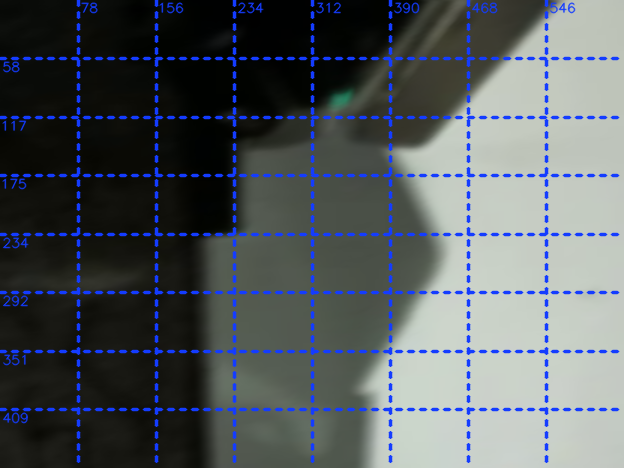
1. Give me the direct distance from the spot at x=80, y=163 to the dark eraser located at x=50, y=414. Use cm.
about 3.9 cm
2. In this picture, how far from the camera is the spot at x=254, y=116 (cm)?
about 12.2 cm
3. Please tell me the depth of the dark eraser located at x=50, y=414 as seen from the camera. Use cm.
about 15.0 cm
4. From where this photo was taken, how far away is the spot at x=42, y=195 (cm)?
about 14.9 cm
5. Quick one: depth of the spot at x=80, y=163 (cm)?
about 14.9 cm
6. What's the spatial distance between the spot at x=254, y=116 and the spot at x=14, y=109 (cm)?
about 4.6 cm
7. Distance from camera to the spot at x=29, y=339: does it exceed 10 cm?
yes
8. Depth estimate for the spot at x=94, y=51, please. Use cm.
about 14.9 cm
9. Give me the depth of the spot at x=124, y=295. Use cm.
about 15.1 cm
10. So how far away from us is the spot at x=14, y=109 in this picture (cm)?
about 14.8 cm
